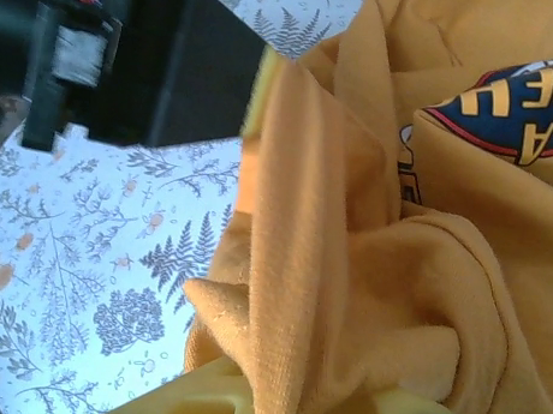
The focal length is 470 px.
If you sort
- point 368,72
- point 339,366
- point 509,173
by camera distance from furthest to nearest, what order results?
point 368,72 → point 509,173 → point 339,366

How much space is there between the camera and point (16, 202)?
50.9cm

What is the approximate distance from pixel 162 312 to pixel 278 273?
0.295m

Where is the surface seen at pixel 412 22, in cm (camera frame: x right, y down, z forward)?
(9.7, -13.2, 33.1)

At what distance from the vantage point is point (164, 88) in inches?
6.32

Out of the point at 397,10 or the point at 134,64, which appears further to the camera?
the point at 397,10

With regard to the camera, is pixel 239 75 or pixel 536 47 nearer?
pixel 239 75

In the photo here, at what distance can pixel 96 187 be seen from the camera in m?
0.458

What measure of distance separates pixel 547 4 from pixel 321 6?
0.191m

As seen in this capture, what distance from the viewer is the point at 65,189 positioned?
1.576 ft

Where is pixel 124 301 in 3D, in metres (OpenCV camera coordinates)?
(-0.121, 0.075, 0.372)

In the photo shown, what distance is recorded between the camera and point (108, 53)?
13.7cm

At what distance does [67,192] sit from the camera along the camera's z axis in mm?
475

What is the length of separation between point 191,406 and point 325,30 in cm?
40.0

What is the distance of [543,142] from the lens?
21.6cm

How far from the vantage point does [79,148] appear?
50.4 cm

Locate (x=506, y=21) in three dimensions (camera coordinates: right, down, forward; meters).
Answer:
(0.167, -0.135, 0.336)

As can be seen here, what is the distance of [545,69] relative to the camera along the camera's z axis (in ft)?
0.692

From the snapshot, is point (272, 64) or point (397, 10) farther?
point (397, 10)

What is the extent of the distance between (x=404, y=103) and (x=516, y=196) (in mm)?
151

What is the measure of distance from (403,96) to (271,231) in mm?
264

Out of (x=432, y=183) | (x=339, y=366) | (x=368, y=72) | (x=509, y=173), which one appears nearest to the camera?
(x=339, y=366)

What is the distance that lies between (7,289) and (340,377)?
0.458 m
